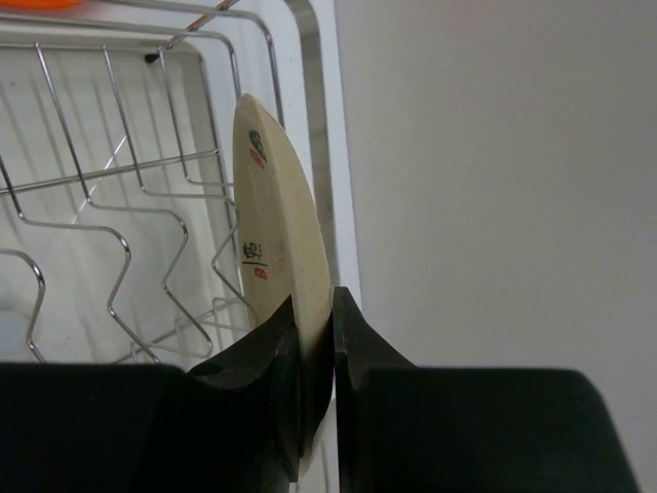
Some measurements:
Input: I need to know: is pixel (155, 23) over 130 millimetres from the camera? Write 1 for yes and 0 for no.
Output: 1
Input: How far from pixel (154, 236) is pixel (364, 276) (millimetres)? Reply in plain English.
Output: The distance from pixel (364, 276) to pixel (154, 236) is 297 millimetres.
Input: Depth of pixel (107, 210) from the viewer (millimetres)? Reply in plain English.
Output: Pixel (107, 210) appears at a camera distance of 252 millimetres.
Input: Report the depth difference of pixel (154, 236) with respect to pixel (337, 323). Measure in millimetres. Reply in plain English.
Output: The additional distance from the camera to pixel (154, 236), beyond pixel (337, 323), is 177 millimetres.
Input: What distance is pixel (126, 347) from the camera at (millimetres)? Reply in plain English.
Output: The depth of pixel (126, 347) is 273 millimetres.
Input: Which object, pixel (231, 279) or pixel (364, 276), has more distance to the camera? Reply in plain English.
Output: Of pixel (231, 279) and pixel (364, 276), the one sitting further away is pixel (364, 276).
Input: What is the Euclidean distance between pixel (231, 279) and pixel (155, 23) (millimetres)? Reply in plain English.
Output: The distance of pixel (231, 279) from pixel (155, 23) is about 201 millimetres.
